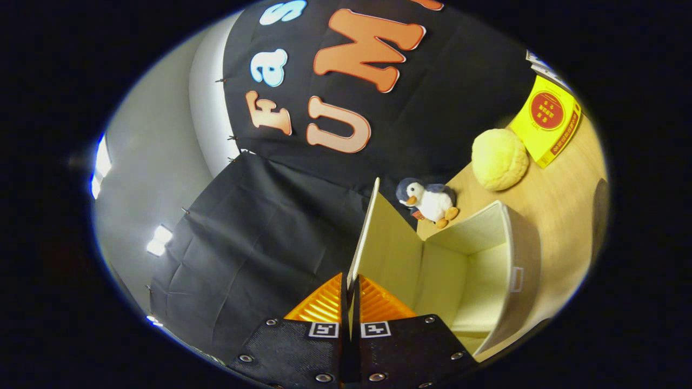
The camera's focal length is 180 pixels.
Q: How far apart, point to point, are the spot at pixel <321, 195> and the toy penguin at <430, 201>? Answer in a sentence.
A: Taking depth into account, the spot at pixel <321, 195> and the toy penguin at <430, 201> are 65.6 cm apart.
Q: how far between the spot at pixel <477, 146> and the spot at pixel <241, 120>
Reply in plain English.
A: Straight-line distance, the spot at pixel <477, 146> to the spot at pixel <241, 120>: 122.0 cm.
Q: What margin of depth does the spot at pixel <241, 120> have over the toy penguin at <430, 201>? Answer in a sentence.
A: How much farther the spot at pixel <241, 120> is than the toy penguin at <430, 201> from the camera: 35.2 cm.
